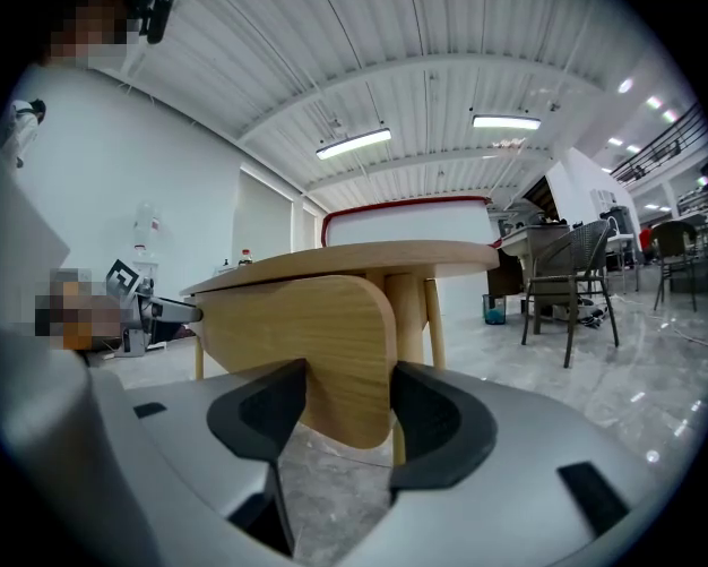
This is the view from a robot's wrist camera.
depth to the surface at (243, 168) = 231.4 cm
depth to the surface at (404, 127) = 211.5 cm
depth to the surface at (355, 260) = 10.0 cm
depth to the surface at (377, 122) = 204.0 cm
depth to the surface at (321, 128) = 210.9 cm
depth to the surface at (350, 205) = 489.0 cm
